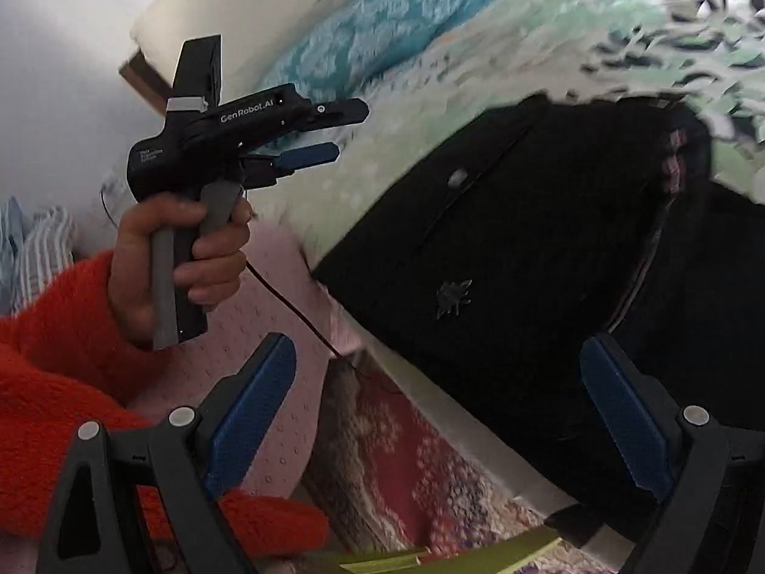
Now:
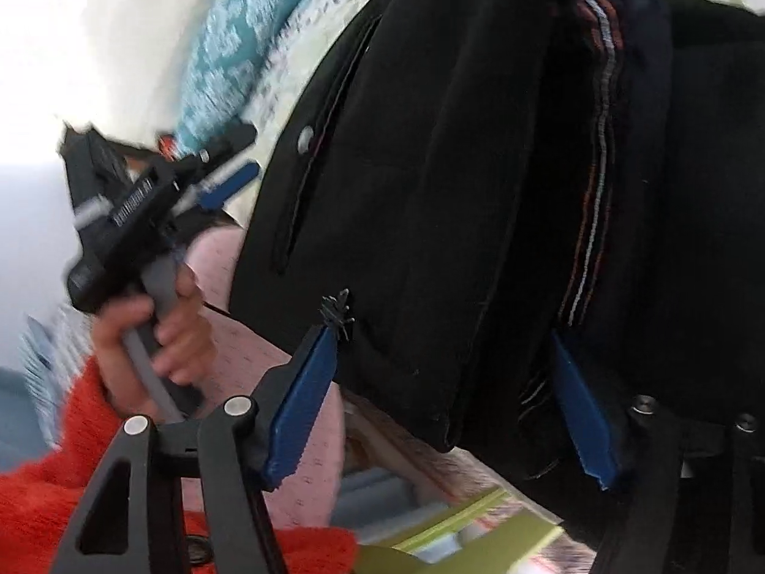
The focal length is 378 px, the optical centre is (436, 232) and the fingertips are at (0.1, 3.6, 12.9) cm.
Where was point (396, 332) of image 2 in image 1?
[489, 321]
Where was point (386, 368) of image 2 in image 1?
[469, 346]
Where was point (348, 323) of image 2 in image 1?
[462, 303]
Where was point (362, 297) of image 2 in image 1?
[475, 292]
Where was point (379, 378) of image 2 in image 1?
[457, 352]
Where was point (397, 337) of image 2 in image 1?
[489, 325]
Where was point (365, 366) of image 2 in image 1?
[449, 343]
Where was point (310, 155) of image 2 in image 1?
[460, 189]
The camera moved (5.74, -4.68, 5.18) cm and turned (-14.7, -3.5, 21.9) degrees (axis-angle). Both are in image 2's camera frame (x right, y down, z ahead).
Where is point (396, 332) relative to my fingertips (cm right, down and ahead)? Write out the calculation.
Same point in image 1: (489, 321)
Lens distortion: small
With the camera's turn undone = (489, 321) rotated by (14.7, 3.5, -21.9) degrees = (522, 195)
Shift in y = 195 - 332 = -137 px
Pixels from centre = 195 - 232 = -37 px
Depth = (focal length * move down - pixels from centre * move ahead) / shift = (378 * (-4.68) - (-37) * 5.18) / (-137) = (-1769.04 - (-191.66)) / (-137) = -1577.38 / (-137) = 11.5 cm
Right of the camera = (x - centre x) * depth / focal length = (396 - 436) * 11.5 / 378 = -1.2 cm
Down from the camera = (y - centre y) * depth / focal length = (332 - 232) * 11.5 / 378 = 3.0 cm
Offset = (right, down, depth) - fingertips = (-1.2, 3.0, 11.5) - (0.1, 3.6, 12.9) = (-1.3, -0.6, -1.4) cm
Between the fingers? yes
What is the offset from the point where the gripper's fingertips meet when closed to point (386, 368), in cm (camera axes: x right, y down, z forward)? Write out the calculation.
Same point in image 1: (469, 346)
Lens distortion: small
With the camera's turn undone = (469, 346) rotated by (14.7, 3.5, -21.9) degrees = (511, 225)
Shift in y = 225 - 368 = -143 px
Pixels from centre = 225 - 232 = -7 px
Depth = (focal length * move down - pixels from centre * move ahead) / shift = (378 * (-4.68) - (-7) * 5.18) / (-143) = (-1769.04 - (-36.26)) / (-143) = -1732.78 / (-143) = 12.1 cm
Right of the camera ≈ -1.7 cm
Down from the camera ≈ 4.6 cm
Offset = (right, down, depth) - fingertips = (-1.7, 4.6, 12.1) - (0.1, 3.6, 12.9) = (-1.8, 1.0, -0.8) cm
Between the fingers? yes
